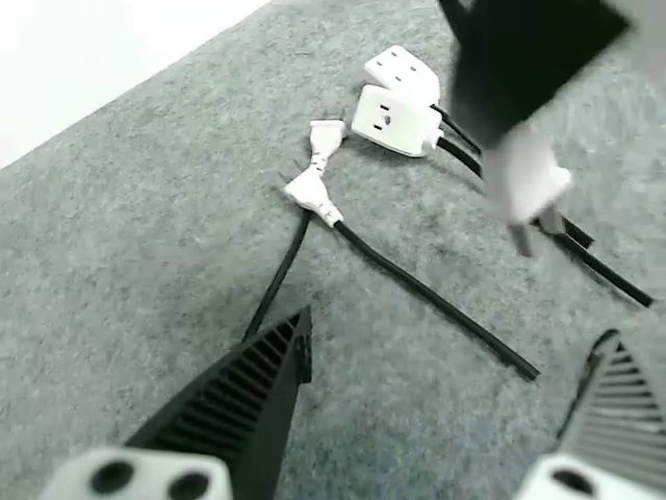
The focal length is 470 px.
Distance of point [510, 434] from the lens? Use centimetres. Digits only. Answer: 19.3
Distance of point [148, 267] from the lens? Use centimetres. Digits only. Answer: 29.8
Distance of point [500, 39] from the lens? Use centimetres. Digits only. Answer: 8.5
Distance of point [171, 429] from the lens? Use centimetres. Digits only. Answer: 8.3
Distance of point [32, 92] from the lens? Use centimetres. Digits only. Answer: 39.3
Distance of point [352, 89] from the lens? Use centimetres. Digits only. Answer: 33.2
